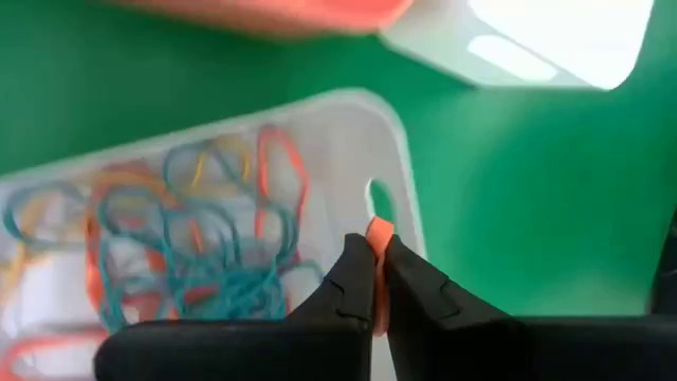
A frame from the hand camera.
What's the depth of the grey basket seen at (407, 191) in this frame?
0.234 meters.
Let me know the depth of the point at (452, 300).
0.064 meters.
what depth is the point at (131, 243) at
0.160 meters.
I'm trying to tell which is farther from the camera, the point at (162, 67) or the point at (533, 69).
The point at (533, 69).
Which is nearer to us in this shot, the point at (51, 60) or the point at (399, 311)?
The point at (399, 311).
Camera distance of the point at (86, 76)?
0.142 meters.
